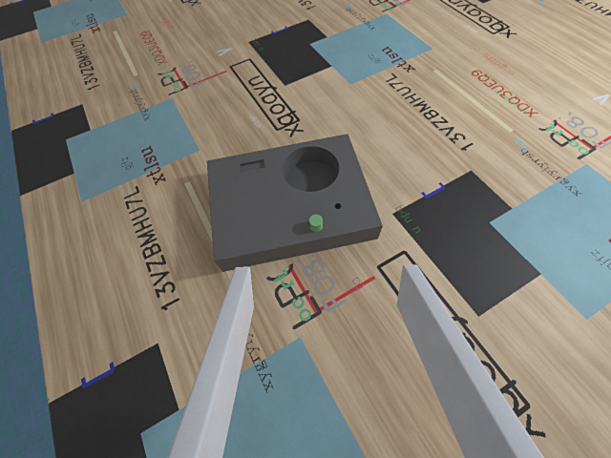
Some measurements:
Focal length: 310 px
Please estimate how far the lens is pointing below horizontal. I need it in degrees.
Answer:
62°
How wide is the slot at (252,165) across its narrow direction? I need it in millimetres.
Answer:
9 mm
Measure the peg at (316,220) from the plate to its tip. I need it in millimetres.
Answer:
9 mm
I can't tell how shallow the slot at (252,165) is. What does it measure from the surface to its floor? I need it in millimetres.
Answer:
3 mm
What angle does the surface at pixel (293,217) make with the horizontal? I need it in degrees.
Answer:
0°
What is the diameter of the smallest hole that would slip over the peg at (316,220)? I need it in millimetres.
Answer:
10 mm
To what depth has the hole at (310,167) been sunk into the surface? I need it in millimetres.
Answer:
20 mm
